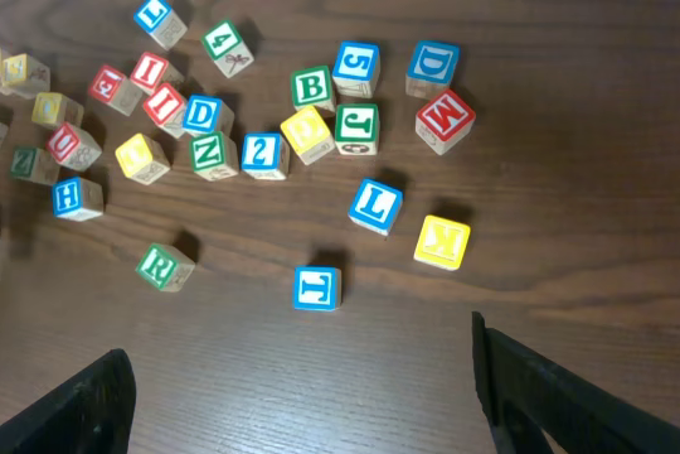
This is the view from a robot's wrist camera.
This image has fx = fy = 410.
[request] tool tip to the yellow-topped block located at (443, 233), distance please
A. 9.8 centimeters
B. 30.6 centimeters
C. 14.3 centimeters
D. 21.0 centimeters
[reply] D
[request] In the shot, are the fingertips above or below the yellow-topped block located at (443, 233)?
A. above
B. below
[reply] B
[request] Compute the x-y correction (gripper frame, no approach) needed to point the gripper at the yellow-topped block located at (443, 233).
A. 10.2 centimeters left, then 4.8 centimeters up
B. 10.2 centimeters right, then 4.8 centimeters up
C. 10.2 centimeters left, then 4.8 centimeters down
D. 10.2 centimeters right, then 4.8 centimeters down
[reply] D
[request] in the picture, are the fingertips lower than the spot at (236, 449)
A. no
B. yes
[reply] A
